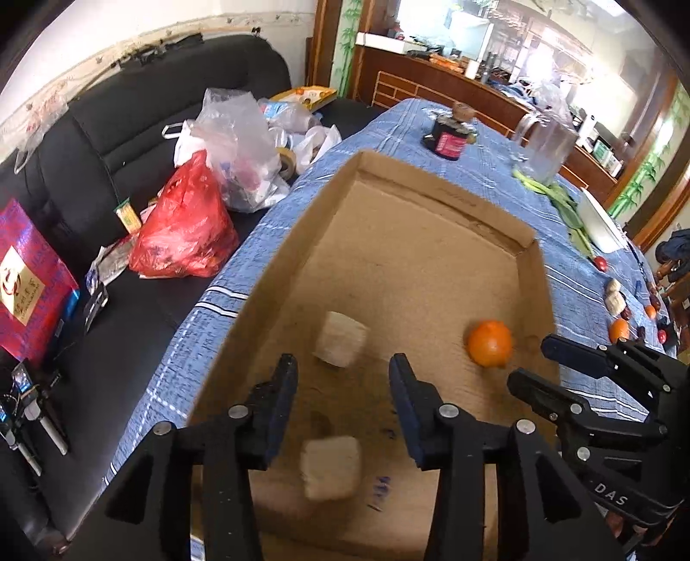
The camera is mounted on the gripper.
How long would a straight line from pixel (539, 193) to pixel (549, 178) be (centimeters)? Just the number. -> 4.2
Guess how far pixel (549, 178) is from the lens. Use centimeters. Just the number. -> 34.6
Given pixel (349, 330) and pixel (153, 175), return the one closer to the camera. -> pixel (349, 330)
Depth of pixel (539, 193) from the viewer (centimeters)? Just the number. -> 35.9
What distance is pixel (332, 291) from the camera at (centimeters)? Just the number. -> 17.8
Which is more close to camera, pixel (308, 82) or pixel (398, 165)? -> pixel (398, 165)
